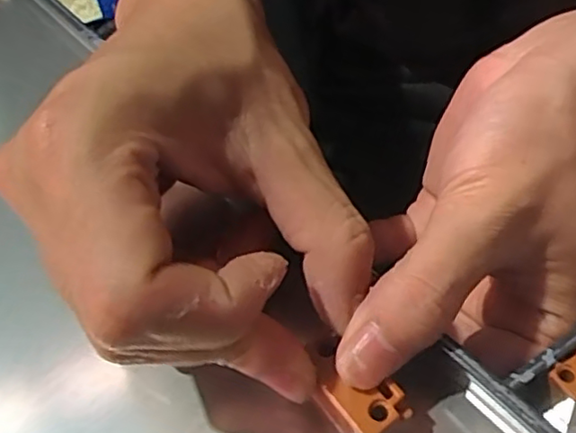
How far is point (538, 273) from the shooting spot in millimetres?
179

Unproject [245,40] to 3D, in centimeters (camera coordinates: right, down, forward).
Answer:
(-1.2, -5.3, 18.0)

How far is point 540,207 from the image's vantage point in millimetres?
168

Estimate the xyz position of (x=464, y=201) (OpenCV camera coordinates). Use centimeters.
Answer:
(5.1, -0.4, 16.8)

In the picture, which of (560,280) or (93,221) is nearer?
(93,221)

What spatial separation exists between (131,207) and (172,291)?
2.0 centimetres

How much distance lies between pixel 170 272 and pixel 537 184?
0.104 metres

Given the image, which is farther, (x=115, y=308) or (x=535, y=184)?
(x=535, y=184)

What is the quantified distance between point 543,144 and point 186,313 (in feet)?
0.364

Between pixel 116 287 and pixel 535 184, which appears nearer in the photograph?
pixel 116 287

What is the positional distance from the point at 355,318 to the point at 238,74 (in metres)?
0.075

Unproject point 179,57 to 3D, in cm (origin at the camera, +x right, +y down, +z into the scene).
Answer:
(-2.8, -4.3, 16.2)

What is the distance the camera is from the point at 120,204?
0.136 meters

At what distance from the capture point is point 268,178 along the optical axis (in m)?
0.169

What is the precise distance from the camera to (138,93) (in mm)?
152

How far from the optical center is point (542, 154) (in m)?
0.168

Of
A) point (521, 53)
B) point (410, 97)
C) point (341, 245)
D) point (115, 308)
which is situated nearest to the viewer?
point (115, 308)

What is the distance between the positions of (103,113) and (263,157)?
4.4cm

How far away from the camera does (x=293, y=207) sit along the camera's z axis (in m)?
0.169

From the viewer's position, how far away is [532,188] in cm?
16.6

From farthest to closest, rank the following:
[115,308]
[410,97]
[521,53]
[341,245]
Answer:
[410,97] > [521,53] > [341,245] > [115,308]

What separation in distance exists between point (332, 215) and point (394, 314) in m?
0.032

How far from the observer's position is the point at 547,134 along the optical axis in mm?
170
